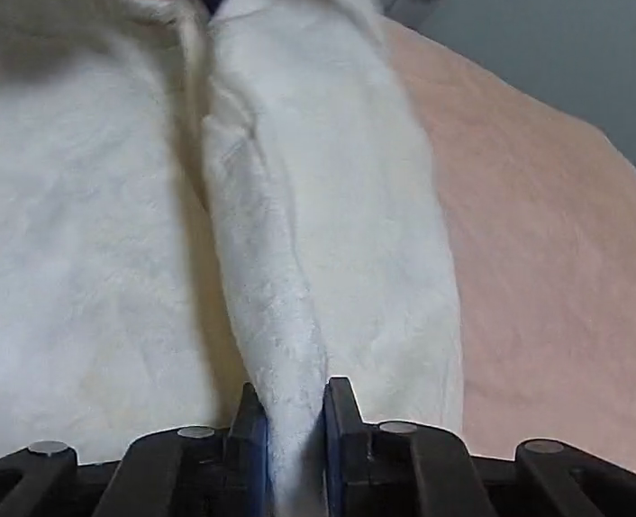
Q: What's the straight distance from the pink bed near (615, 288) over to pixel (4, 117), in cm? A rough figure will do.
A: 32 centimetres.
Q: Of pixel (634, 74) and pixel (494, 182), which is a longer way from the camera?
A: Pixel (634, 74).
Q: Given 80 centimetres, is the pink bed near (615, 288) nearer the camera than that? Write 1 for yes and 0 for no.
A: 1
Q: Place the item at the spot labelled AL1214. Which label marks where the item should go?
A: AL1214
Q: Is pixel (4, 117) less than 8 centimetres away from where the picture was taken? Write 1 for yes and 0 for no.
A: 0
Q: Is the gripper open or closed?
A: It is partly closed, with a fold of cloth between its jaws.
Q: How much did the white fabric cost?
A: Can't tell from the photo.
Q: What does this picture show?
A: A black gripper is pinching a fold of soft white fabric that lies over a pink fabric surface.
